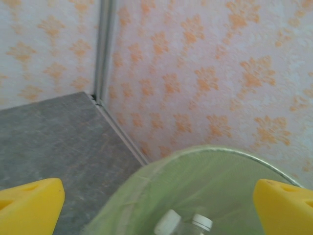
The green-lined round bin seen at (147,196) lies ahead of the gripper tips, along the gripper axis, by seven centimetres.
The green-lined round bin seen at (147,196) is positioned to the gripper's left.
